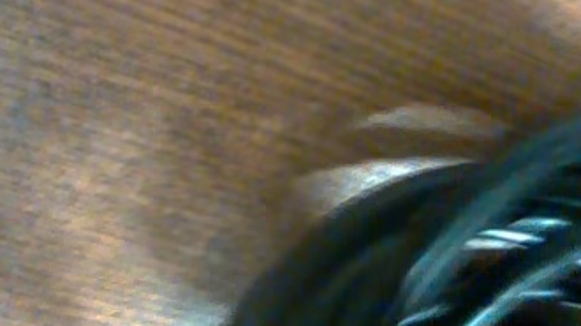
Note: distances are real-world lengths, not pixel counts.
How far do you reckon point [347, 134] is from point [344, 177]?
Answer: 0.008 m
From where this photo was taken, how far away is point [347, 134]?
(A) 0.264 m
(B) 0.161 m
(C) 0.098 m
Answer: (C) 0.098 m
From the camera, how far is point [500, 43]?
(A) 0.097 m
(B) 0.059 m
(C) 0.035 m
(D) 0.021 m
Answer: (A) 0.097 m
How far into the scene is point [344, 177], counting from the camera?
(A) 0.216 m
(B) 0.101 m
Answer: (B) 0.101 m
